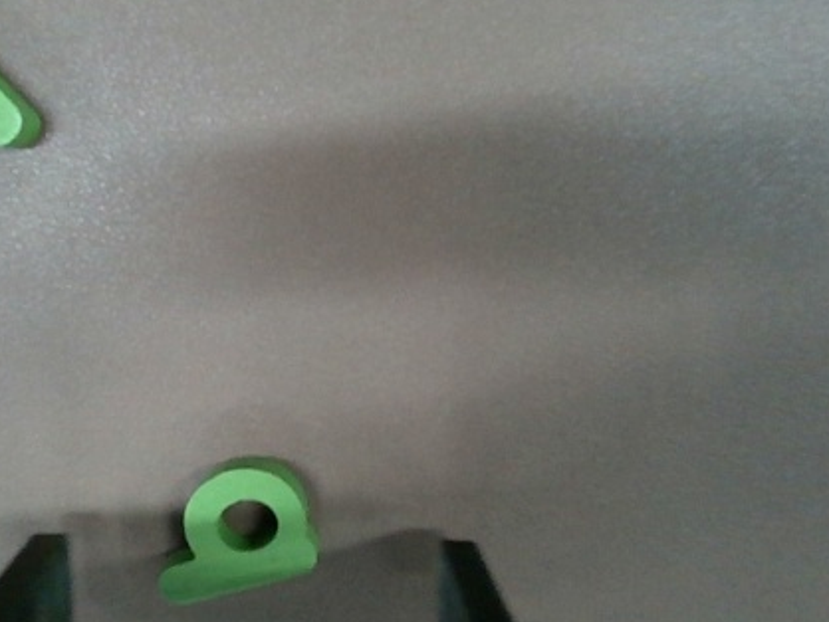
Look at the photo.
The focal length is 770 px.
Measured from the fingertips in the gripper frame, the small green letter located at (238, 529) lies 0.2 cm left, 1.6 cm up and 0.6 cm back.
